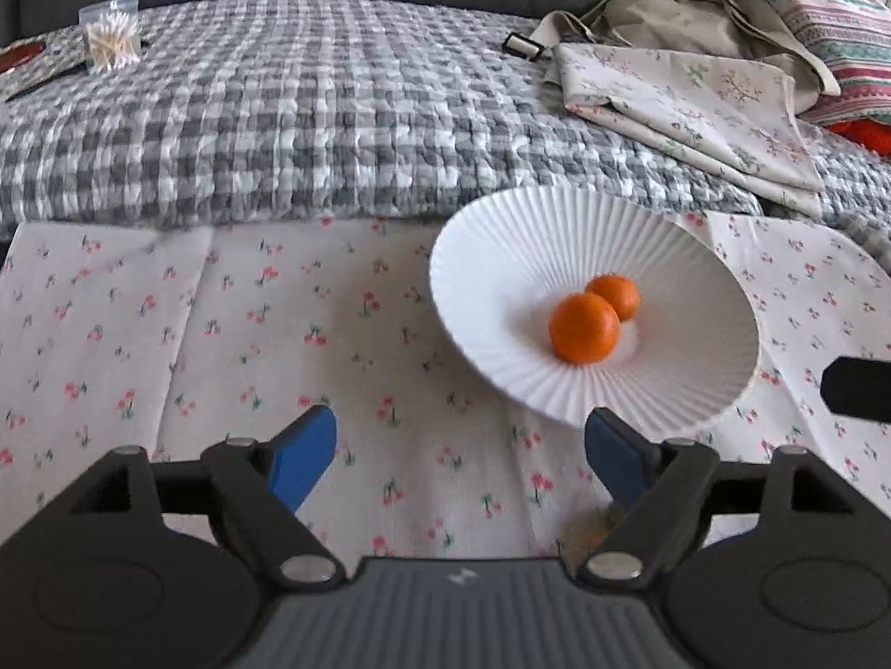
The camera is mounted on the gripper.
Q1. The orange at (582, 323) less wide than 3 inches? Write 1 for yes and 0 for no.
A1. 1

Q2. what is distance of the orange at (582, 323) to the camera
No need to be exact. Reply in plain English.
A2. The camera is separated from the orange at (582, 323) by 11 inches.

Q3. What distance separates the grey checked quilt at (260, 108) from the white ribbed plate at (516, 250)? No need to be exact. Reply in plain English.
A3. As the crow flies, the grey checked quilt at (260, 108) to the white ribbed plate at (516, 250) is 9 inches.

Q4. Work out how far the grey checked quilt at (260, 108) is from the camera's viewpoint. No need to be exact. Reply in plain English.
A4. From the lens, the grey checked quilt at (260, 108) is about 15 inches away.

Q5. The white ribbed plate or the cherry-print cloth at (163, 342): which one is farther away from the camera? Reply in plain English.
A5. Between the white ribbed plate and the cherry-print cloth at (163, 342), the one lying at greater depth is the white ribbed plate.

